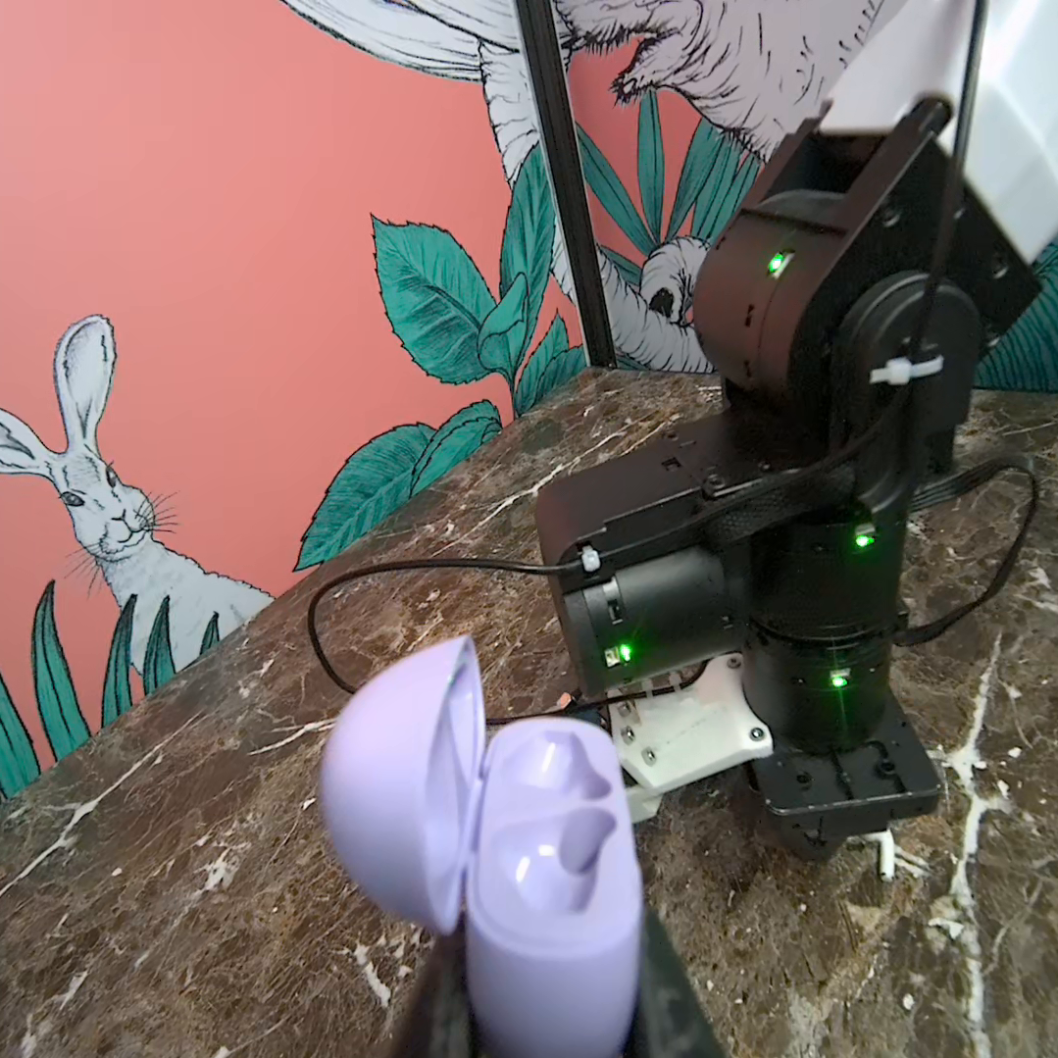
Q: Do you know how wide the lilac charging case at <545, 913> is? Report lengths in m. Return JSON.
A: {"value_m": 0.029}
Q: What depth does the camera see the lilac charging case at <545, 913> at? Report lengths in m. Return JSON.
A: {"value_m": 0.070}
